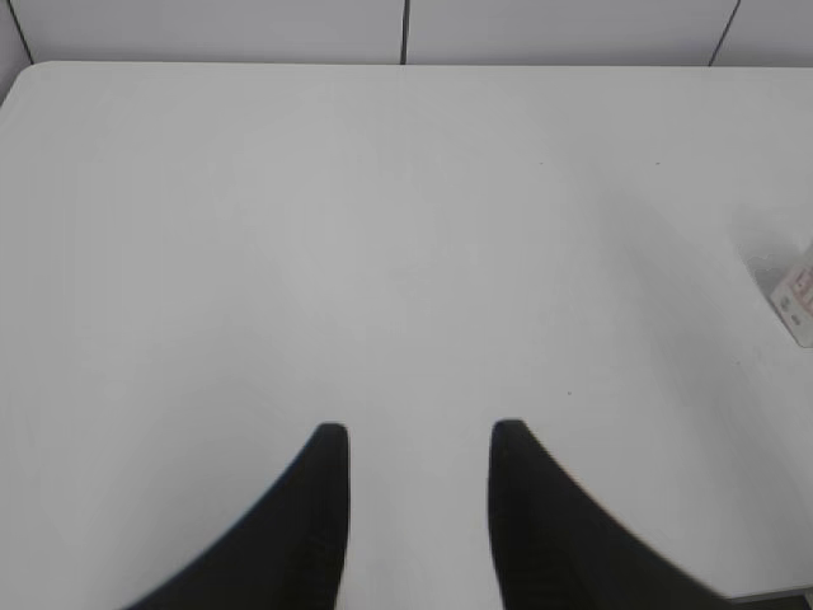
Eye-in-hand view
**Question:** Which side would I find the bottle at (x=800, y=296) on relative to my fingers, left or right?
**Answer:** right

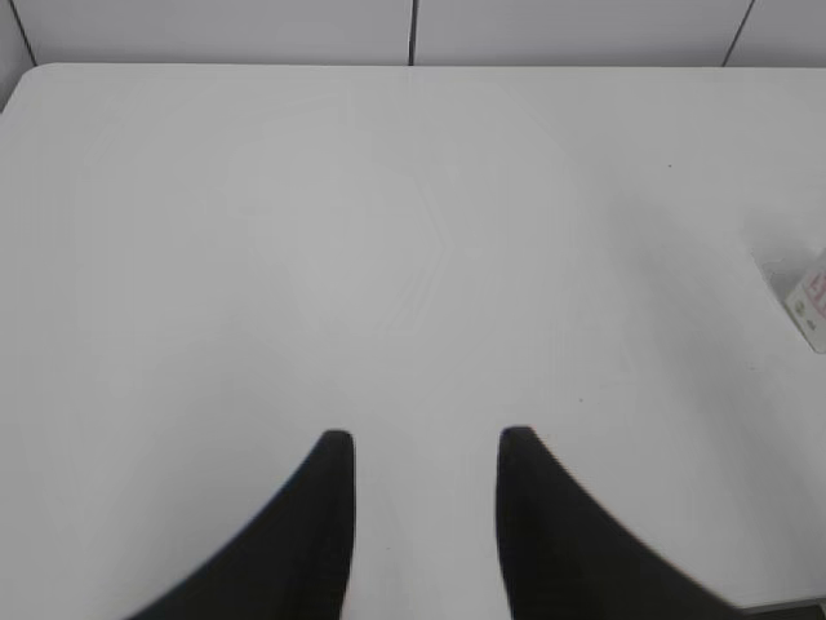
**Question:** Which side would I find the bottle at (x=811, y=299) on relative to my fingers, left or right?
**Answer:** right

